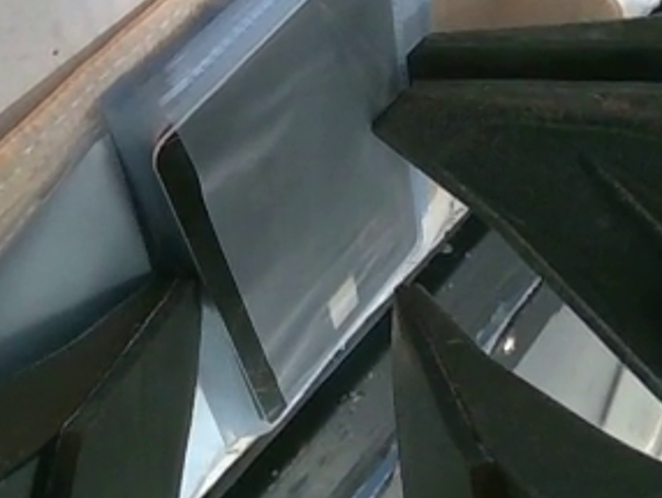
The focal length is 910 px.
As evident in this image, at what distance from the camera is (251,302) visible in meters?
0.158

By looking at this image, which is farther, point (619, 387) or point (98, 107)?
point (619, 387)

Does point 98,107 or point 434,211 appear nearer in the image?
point 98,107

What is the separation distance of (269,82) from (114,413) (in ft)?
0.194

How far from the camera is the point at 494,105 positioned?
0.493ft

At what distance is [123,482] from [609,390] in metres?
0.764

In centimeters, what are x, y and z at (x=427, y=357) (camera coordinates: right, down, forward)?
(1.1, 1.3, 10.9)

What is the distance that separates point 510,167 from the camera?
0.157 metres

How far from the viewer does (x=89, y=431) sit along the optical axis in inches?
3.41

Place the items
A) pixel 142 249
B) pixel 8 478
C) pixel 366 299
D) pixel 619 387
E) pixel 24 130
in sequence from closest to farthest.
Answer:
pixel 8 478 < pixel 24 130 < pixel 142 249 < pixel 366 299 < pixel 619 387

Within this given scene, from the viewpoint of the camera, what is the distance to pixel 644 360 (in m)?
0.167

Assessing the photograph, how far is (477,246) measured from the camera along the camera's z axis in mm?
306

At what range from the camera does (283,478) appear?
9.76 inches

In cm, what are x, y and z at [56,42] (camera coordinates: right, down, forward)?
(-3.4, -2.5, 11.0)

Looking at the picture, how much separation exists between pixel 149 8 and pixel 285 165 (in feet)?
0.123

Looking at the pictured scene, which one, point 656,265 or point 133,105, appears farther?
point 656,265

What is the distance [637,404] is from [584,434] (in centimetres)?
78.1

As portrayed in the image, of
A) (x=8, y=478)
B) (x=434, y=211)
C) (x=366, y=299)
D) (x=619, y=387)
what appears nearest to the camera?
(x=8, y=478)

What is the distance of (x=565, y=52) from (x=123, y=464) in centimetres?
10.3

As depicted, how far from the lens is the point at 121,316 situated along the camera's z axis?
0.406ft

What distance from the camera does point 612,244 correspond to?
159 millimetres

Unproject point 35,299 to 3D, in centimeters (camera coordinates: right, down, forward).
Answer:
(-4.1, 0.7, 12.5)

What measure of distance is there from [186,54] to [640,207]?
7.9cm
